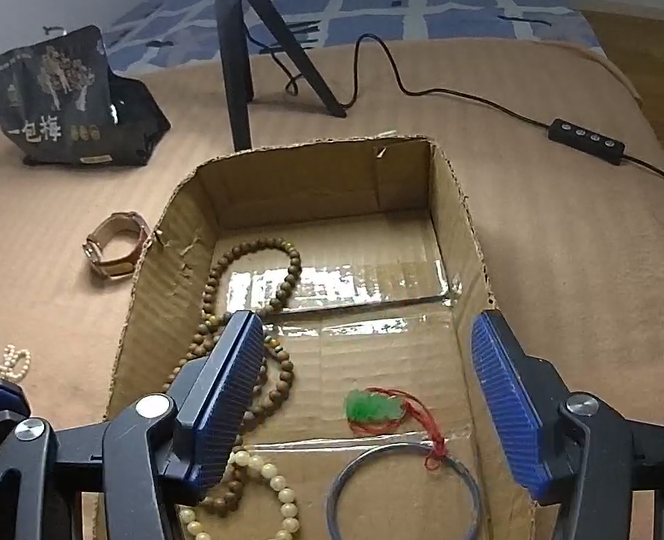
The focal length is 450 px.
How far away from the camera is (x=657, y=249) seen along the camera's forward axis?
0.817 ft

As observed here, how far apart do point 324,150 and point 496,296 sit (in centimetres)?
13.9

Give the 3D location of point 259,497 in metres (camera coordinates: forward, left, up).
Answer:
(0.200, 0.037, -0.115)

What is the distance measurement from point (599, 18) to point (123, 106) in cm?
156.1

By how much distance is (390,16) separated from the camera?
1.880 ft

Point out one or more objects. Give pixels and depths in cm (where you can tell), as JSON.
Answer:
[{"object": "black tripod", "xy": [240, 49], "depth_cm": 32.1}, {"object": "red cord", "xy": [420, 413]}, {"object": "dark snack bag", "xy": [66, 100], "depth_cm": 37.6}, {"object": "brown wooden bead string", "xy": [218, 280]}, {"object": "open cardboard box", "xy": [453, 186], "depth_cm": 23.2}, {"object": "cream bead bracelet", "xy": [261, 519]}]

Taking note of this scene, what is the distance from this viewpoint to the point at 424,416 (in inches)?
8.33

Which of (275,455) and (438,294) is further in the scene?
(438,294)

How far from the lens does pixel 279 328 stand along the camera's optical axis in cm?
26.0

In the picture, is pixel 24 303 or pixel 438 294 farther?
pixel 24 303

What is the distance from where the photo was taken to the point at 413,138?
10.20 inches

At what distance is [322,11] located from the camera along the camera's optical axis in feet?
2.060

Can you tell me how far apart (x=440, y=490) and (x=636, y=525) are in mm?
105

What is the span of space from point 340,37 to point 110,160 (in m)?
0.344

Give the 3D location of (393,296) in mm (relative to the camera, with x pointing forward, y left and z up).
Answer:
(260, -36, -16)

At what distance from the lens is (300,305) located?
10.52 inches

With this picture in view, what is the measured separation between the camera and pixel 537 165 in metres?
0.318

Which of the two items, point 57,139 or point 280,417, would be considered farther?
point 57,139
